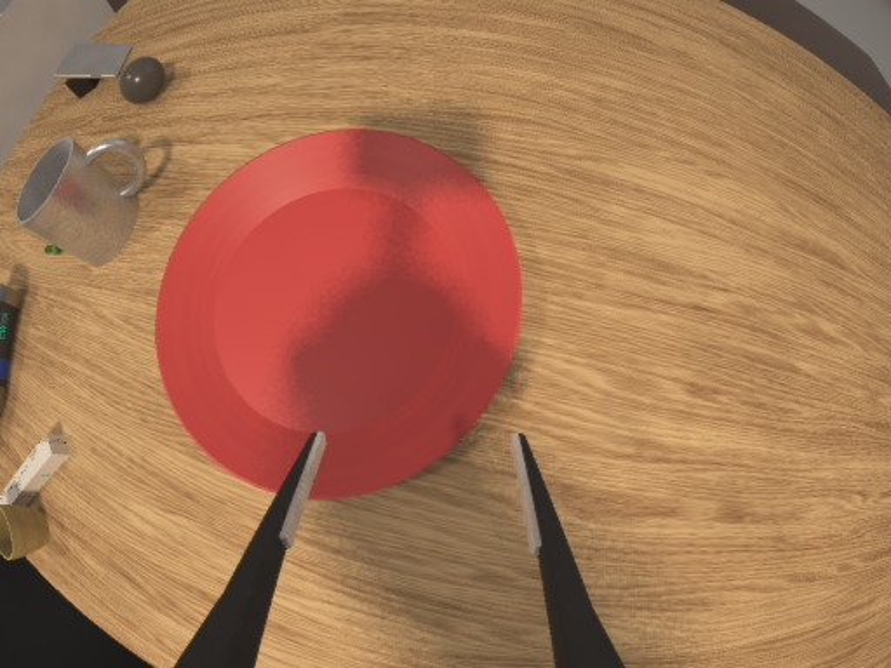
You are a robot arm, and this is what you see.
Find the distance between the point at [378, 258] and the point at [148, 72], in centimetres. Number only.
32.4
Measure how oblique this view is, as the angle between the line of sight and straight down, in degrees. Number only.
13
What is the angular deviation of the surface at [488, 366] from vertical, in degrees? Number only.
54
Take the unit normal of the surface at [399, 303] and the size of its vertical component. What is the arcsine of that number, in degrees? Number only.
90
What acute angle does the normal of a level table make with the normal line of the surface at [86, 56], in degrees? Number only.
39
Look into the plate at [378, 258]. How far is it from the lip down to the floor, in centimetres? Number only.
2.2
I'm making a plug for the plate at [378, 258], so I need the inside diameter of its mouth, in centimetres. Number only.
21.4
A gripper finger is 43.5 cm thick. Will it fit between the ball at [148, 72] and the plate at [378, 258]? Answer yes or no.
no
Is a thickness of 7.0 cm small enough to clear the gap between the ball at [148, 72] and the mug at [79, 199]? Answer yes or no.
yes
